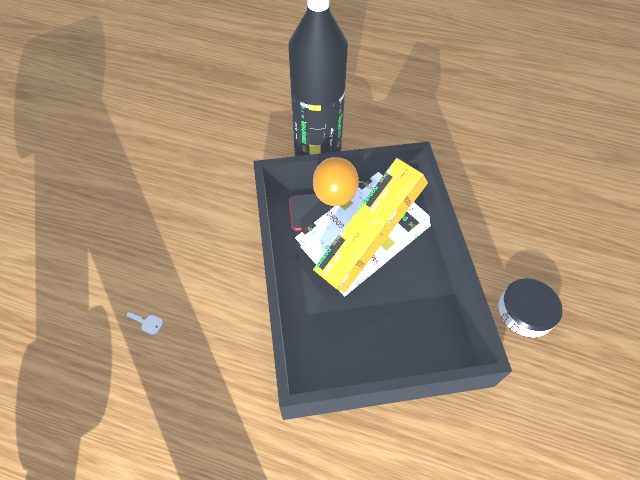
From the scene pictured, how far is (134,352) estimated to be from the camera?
2.339ft

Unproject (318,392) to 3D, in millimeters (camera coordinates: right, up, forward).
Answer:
(-2, -191, 610)

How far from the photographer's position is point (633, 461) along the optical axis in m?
0.640

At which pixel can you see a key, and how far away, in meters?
(148,323), 0.732 meters

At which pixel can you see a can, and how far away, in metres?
[530,307], 0.716 metres

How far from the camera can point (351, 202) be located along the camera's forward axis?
2.575ft

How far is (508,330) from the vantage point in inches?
28.91

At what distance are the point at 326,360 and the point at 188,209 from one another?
358 mm

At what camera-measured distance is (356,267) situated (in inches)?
27.08

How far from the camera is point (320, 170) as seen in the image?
74.3 centimetres

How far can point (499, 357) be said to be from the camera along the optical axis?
63.5cm

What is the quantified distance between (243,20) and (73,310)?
751 mm

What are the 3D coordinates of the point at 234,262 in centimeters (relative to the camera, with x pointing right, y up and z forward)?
(-13.9, -3.7, 79.3)

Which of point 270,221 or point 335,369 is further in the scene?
point 270,221

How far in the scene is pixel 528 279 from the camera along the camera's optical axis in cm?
74.0

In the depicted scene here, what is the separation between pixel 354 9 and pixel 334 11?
48 mm

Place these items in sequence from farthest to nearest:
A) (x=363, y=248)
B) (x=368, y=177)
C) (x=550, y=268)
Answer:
(x=368, y=177) → (x=550, y=268) → (x=363, y=248)

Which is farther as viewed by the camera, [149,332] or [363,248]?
[149,332]

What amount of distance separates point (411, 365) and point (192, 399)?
0.312 meters
